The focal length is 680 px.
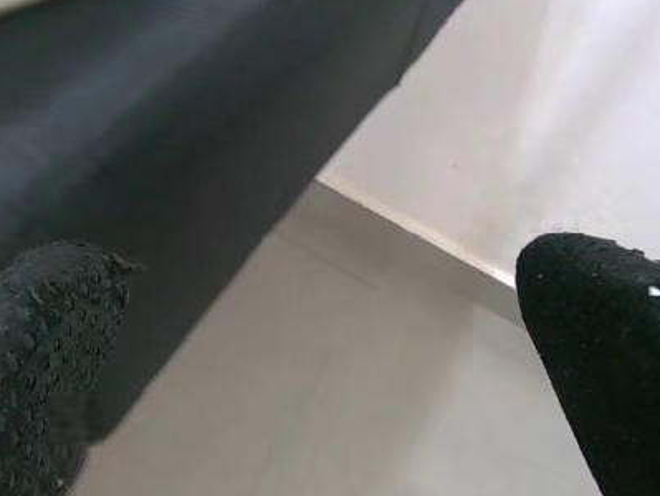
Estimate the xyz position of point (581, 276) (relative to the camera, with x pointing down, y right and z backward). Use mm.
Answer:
(4, 32, -89)

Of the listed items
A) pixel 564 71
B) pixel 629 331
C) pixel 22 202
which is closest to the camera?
pixel 629 331

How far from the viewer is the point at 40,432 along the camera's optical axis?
70 millimetres

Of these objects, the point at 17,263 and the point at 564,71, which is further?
the point at 564,71

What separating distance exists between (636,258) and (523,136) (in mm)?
789

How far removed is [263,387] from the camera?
84.6 centimetres

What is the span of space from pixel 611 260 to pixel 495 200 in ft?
2.816

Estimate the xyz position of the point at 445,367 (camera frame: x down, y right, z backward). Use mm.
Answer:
(158, 152, -922)

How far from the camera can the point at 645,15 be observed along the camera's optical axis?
0.680m

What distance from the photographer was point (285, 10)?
0.656 feet

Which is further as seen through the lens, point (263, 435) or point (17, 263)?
point (263, 435)

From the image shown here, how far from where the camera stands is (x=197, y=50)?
174 mm

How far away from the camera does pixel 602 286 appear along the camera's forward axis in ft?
0.277

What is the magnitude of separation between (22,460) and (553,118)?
0.813 m

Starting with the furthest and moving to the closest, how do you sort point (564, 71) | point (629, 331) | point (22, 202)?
point (564, 71) → point (22, 202) → point (629, 331)

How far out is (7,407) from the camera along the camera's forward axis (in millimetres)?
63

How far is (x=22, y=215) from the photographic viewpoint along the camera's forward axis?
0.134 metres

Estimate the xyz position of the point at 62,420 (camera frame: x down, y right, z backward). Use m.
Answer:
(0.020, -0.031, -0.076)

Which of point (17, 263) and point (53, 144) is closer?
point (17, 263)

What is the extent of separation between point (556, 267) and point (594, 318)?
12 millimetres

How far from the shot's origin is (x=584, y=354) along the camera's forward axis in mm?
88

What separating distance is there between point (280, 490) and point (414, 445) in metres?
0.177

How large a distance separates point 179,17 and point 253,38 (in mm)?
23
